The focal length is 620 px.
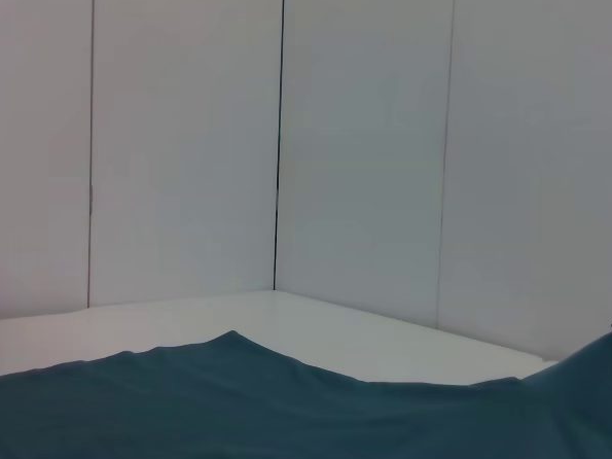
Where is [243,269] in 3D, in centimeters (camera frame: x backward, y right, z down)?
(-122.4, -12.3, 7.8)

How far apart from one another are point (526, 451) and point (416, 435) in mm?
94

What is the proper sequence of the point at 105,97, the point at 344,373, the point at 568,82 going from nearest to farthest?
the point at 344,373, the point at 568,82, the point at 105,97

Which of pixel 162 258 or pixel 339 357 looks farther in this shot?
pixel 162 258

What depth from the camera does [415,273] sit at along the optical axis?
103.9 centimetres

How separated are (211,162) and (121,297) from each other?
29.3cm

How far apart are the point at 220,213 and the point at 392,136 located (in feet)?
1.15

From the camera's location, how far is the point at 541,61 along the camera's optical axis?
0.88m

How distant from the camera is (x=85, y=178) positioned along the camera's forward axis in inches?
39.28

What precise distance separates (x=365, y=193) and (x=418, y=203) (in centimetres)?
11.3

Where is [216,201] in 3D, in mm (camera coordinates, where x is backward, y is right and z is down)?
(-1170, -167, -53)

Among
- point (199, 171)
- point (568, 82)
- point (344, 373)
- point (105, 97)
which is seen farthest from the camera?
point (199, 171)

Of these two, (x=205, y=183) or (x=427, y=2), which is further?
(x=205, y=183)

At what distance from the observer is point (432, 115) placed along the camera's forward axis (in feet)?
3.32

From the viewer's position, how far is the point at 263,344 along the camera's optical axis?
844 mm

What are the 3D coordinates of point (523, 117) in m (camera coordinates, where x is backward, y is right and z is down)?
(-0.903, 0.310, -0.160)

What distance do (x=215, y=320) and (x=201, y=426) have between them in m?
0.42

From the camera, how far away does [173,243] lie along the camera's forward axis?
1.11 m

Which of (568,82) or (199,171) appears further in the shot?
(199,171)

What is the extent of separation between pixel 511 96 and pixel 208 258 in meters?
0.60

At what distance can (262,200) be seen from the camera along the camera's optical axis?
4.083 ft

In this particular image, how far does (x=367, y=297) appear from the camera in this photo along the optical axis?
1.11 metres

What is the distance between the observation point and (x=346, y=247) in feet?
3.76
